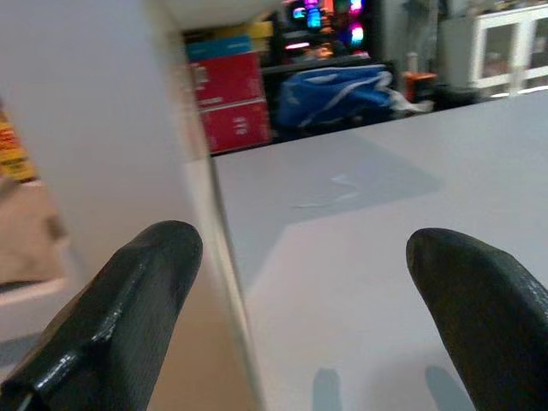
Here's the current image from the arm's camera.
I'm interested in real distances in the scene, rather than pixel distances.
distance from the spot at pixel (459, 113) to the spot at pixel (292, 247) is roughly 26.1in
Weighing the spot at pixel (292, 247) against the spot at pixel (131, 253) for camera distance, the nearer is the spot at pixel (131, 253).
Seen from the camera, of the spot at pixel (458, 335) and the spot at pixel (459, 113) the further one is the spot at pixel (459, 113).
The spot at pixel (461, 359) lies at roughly 3.1in from the camera.
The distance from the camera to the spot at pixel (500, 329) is 2.6in.
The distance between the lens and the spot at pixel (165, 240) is 3.3in.
